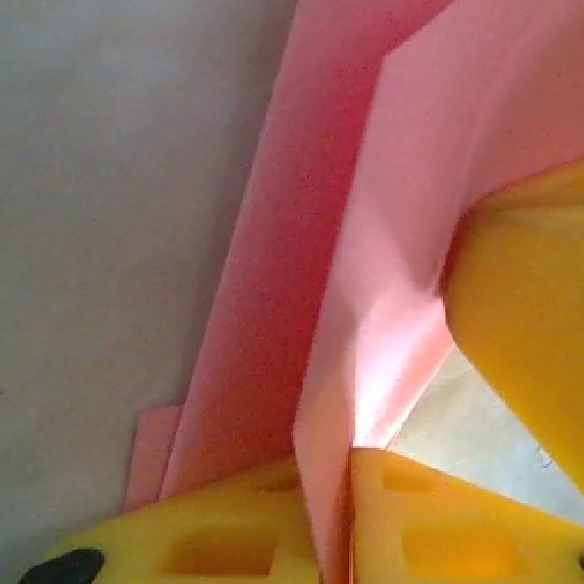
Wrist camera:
What is the separation between the fingertips and the sheet @ [487, 62]? 0.057m.
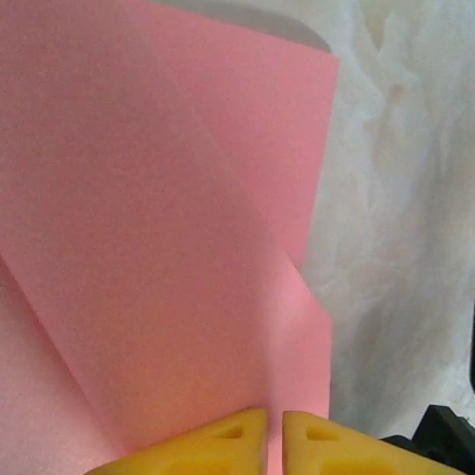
What is the separation between the fingertips and the paper @ [140, 214]? 0.052m.
